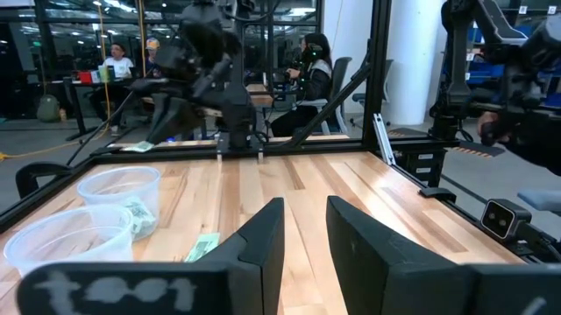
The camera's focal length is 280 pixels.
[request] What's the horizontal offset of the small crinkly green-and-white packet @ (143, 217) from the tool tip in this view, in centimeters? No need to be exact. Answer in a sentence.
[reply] The horizontal offset in the image from the tool tip to the small crinkly green-and-white packet @ (143, 217) is 21 centimeters left.
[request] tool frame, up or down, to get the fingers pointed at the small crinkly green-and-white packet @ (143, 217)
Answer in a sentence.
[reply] For pointing at the small crinkly green-and-white packet @ (143, 217), the required vertical shift in gripper coordinates is down.
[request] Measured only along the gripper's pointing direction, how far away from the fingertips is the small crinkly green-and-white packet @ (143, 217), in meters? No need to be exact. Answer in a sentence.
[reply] The fingertips would draw level with the small crinkly green-and-white packet @ (143, 217) after a forward move of 0.25 meters.
